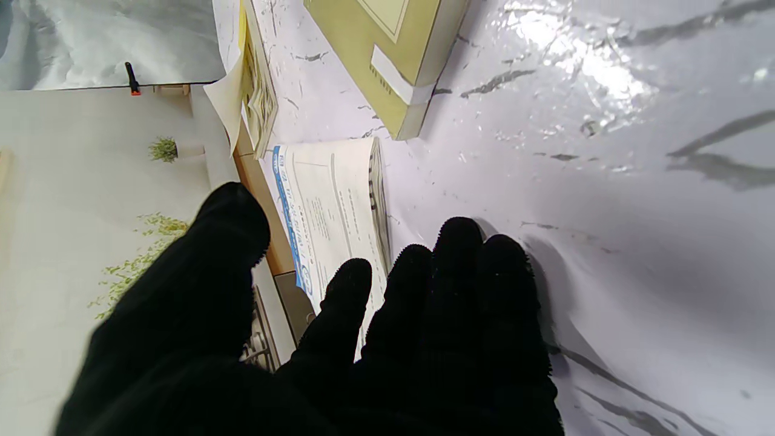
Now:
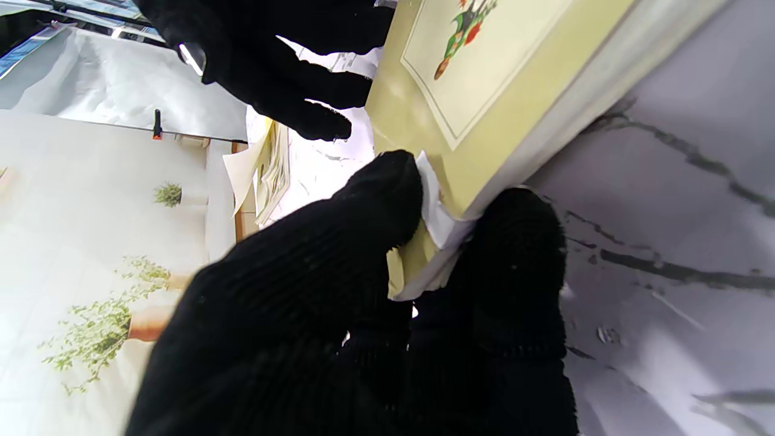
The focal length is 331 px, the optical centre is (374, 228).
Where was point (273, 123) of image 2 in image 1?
[247, 43]
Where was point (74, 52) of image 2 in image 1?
[23, 19]
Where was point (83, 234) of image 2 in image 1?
[94, 201]
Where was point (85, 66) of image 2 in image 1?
[40, 33]
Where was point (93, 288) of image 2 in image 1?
[120, 249]
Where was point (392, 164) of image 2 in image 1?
moved
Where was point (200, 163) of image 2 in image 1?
[186, 112]
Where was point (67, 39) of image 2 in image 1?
[11, 5]
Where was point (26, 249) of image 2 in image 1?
[47, 224]
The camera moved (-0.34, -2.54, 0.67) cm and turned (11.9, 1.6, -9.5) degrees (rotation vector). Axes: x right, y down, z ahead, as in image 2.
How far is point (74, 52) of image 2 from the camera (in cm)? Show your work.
Match in image 1: (23, 19)
Lens distortion: too large to triangulate
Depth by eye ≈ 218.6 cm
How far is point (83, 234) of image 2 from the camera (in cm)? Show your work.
Match in image 1: (94, 201)
Lens distortion: small
Without the rotation = (94, 201) rotated by (-11.9, -1.6, 9.5) degrees = (83, 222)
Shift in y = 222 - 234 = -12 px
Pixels from centre = 222 - 228 = -6 px
Depth = (focal length * move down - pixels from centre * move ahead) / shift = (331 * (-2.54) - (-6) * 0.67) / (-12) = (-840.74 - (-4.02)) / (-12) = -836.72 / (-12) = 69.7 cm
